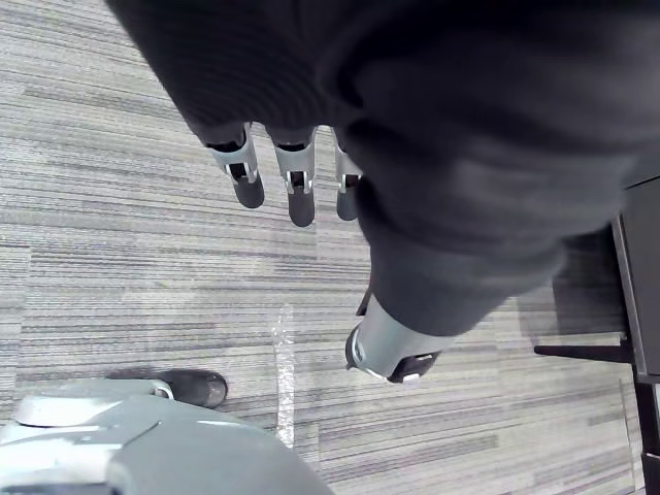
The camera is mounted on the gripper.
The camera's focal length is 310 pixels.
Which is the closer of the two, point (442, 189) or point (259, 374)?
Point (442, 189).
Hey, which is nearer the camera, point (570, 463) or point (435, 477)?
Point (435, 477).
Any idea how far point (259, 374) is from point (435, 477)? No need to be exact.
About 47 cm.
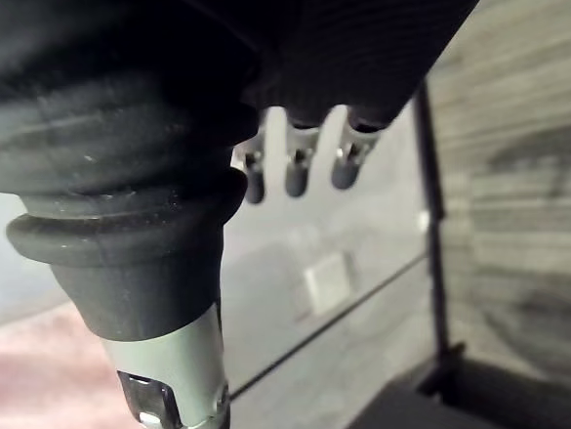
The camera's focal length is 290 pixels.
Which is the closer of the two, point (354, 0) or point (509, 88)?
Point (354, 0).
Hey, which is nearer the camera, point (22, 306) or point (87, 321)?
Point (87, 321).
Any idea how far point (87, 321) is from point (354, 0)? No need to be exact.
About 9 cm.
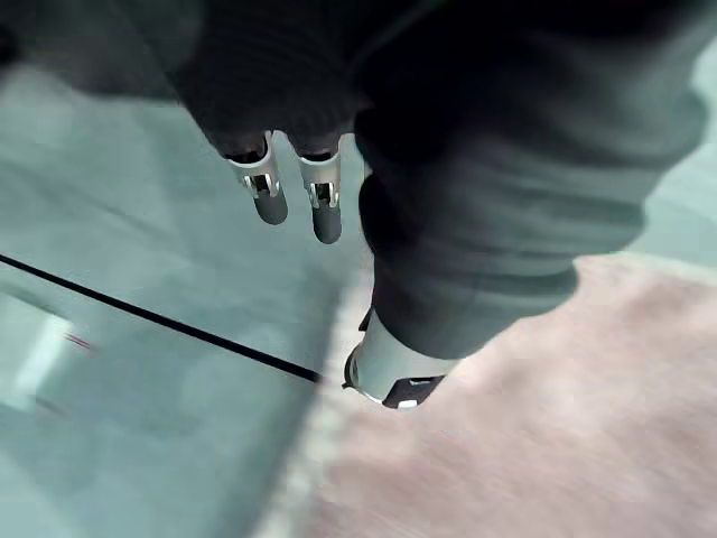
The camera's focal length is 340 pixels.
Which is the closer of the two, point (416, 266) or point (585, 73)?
Point (585, 73).
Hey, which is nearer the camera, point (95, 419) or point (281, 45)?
Point (281, 45).
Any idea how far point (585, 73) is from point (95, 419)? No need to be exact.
About 33 cm.
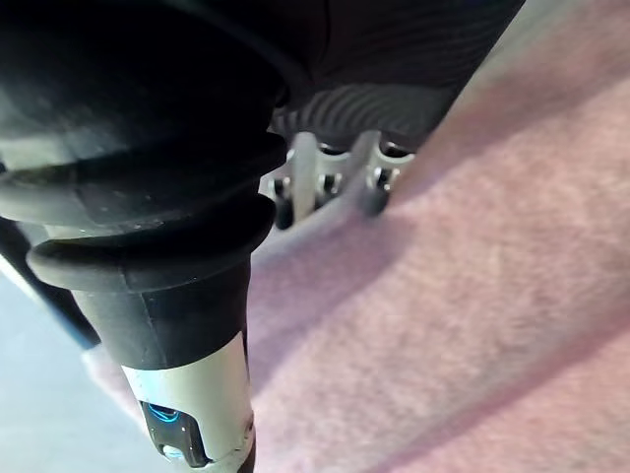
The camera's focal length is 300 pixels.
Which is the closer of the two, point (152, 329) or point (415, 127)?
Point (152, 329).
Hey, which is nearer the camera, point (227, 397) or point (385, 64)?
Point (385, 64).
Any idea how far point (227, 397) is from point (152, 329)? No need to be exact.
About 4 cm.
